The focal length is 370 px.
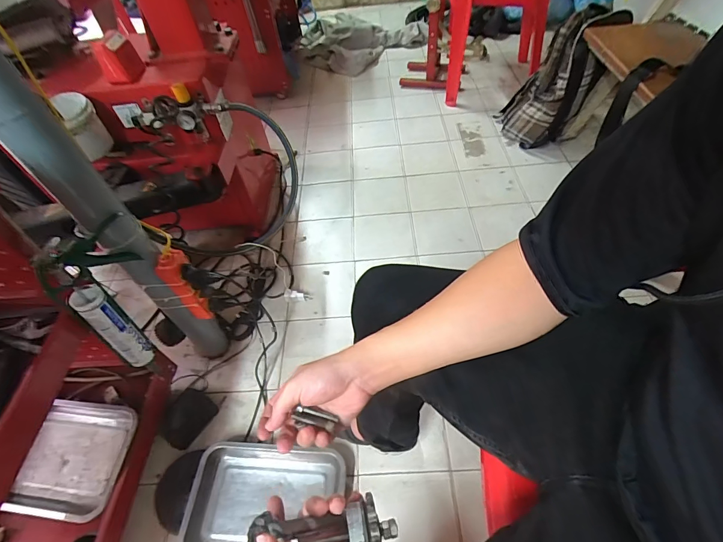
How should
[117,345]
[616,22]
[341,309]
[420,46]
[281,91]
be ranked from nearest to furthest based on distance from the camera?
[117,345], [341,309], [616,22], [281,91], [420,46]

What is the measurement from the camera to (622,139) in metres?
0.278

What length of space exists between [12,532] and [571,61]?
1924 millimetres

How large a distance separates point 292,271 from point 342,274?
16.2 centimetres

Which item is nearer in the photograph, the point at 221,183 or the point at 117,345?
the point at 117,345

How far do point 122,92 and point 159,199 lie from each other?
29.8cm

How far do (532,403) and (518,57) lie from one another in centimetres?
229.9

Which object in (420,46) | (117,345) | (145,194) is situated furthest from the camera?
(420,46)

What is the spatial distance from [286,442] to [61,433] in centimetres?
81.9

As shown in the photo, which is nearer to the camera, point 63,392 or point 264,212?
point 63,392

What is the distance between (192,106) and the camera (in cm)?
91.6

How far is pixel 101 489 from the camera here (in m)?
0.787

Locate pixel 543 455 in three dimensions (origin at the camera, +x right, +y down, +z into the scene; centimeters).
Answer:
(16.8, 17.0, 34.2)

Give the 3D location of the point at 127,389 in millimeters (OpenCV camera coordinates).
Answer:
(-589, 299, 933)

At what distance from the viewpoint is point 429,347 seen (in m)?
0.376

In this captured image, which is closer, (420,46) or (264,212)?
(264,212)

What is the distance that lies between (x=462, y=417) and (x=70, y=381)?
3.312ft

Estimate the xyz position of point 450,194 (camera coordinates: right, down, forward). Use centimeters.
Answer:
(32.8, -28.0, 136.2)

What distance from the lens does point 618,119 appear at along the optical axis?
3.255ft

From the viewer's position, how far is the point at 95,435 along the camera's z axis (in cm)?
84.1

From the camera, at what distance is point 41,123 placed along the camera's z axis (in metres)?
0.516

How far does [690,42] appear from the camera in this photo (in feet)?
3.788

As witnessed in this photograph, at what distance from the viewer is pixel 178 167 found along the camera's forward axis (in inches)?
39.83
